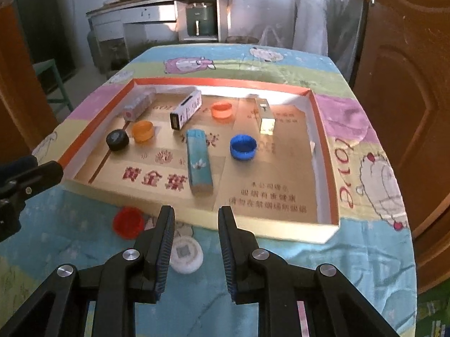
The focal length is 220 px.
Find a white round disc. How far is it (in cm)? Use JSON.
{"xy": [186, 256], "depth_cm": 16.3}
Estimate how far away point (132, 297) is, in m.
0.06
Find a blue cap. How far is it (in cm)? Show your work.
Position in the image: (242, 147)
Opposite edges: (229, 147), (256, 147)
Size in pixels = 256 - 229 = 27 px
Real size ≈ 3.1 cm
Distance from the camera = focal length * real size / size in pixels = 220 * 3.1 / 27 = 25.3 cm
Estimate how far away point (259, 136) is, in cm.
26.8
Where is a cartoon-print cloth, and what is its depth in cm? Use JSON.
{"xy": [378, 182], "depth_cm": 20.2}
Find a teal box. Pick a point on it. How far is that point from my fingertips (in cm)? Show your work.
Where the fingertips would meet: at (199, 215), depth ≈ 12.9 cm
Teal box: at (199, 167), depth ≈ 22.7 cm
Ahead = object depth - fingertip depth = 22.7 - 12.9 = 9.8 cm
Right of the fingertips ≈ 0.1 cm
Down from the fingertips ≈ -2.4 cm
Total distance = sqrt(ahead^2 + right^2 + down^2) = sqrt(9.8^2 + 0.1^2 + (-2.4)^2) = 10.1 cm
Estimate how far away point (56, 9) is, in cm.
182.4
